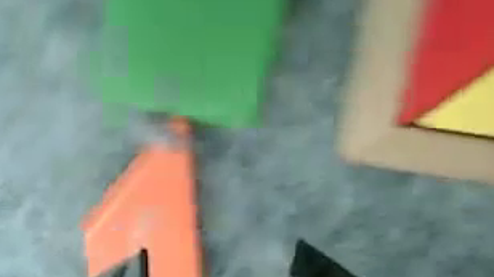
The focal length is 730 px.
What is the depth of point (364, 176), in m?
0.161
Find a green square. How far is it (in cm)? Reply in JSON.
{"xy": [186, 50], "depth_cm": 14.3}
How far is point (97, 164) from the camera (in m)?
0.169
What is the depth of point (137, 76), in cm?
14.6
